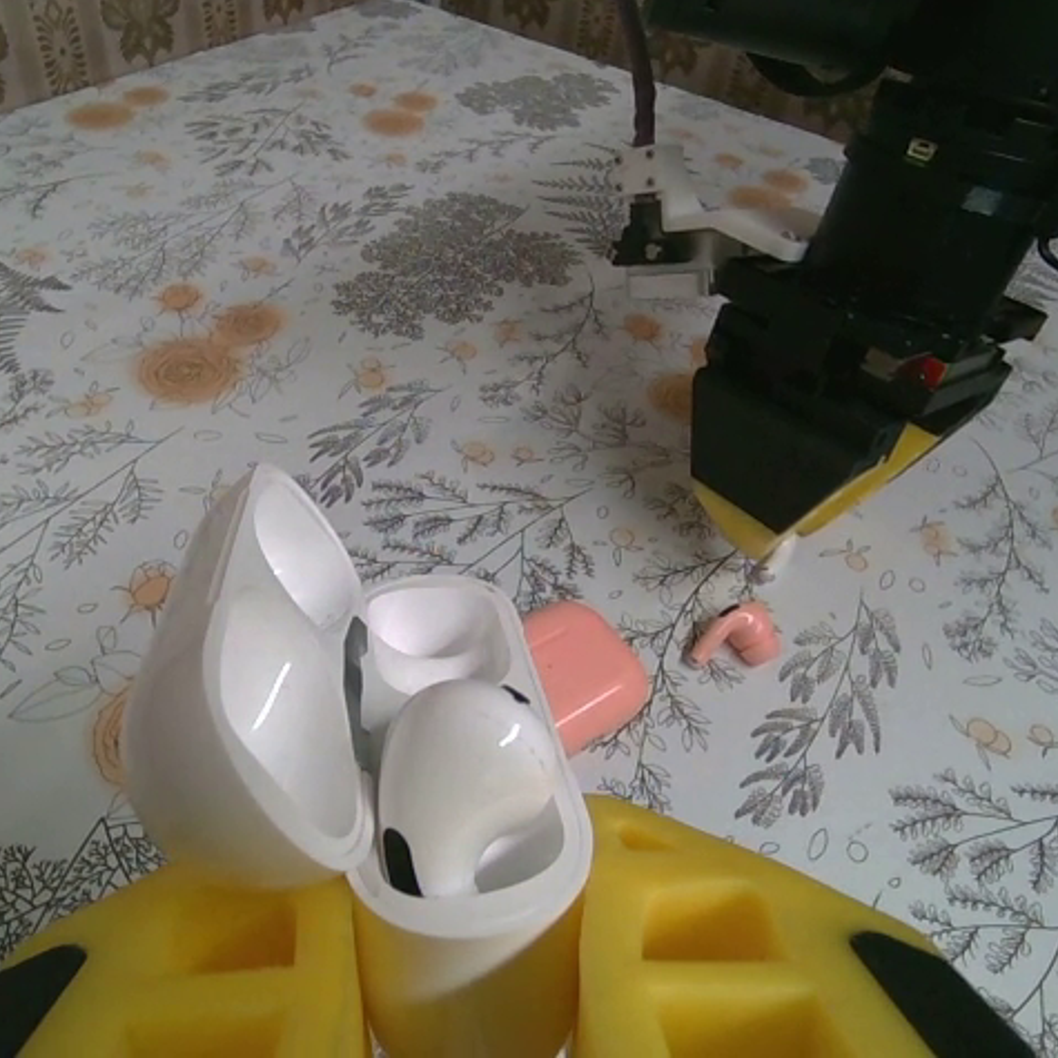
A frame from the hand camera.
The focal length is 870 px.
If a sensor reports each object's distance from the lens in meters, which reading would be lower, the pinkish-red earbud at [747, 624] or the docked white earbud at [471, 762]?
the docked white earbud
A tool is carried from the pinkish-red earbud at [747, 624] straight over to the docked white earbud at [471, 762]. Does it head right or left in the picture?
left
Were the two exactly the same model, which would appear tinier in this gripper's view, the pinkish-red earbud at [747, 624] or the docked white earbud at [471, 762]?
the pinkish-red earbud
If I tell someone standing where the camera is to look right of the docked white earbud at [471, 762] to find the pinkish-red earbud at [747, 624], is that correct advice?
yes
